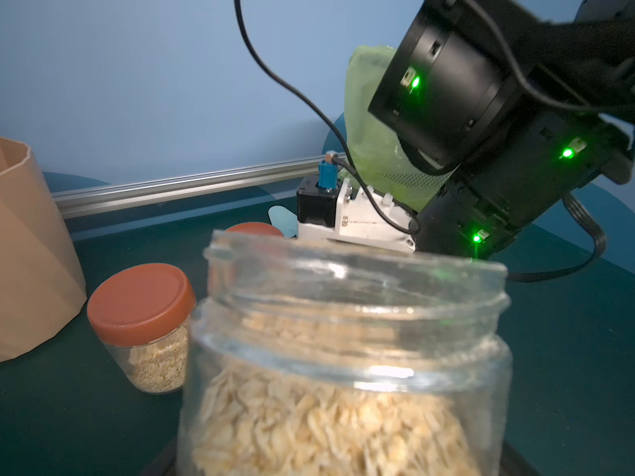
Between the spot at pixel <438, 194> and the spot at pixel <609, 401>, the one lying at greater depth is the spot at pixel <609, 401>.
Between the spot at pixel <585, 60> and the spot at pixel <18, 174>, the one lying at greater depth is the spot at pixel <18, 174>.
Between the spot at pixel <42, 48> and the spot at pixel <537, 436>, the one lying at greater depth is the spot at pixel <42, 48>.
